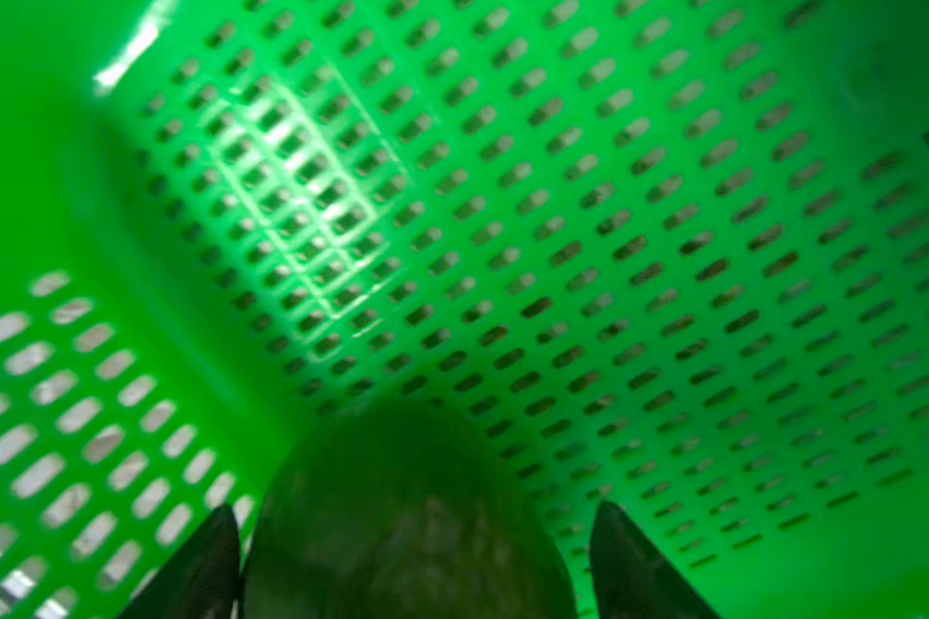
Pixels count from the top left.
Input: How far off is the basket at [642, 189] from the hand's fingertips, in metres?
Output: Roughly 0.084m.
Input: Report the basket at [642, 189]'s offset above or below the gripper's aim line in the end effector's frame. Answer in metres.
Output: The gripper should go 0.047m up.
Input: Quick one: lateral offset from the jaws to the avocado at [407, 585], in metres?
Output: From here, 0.002m to the left.
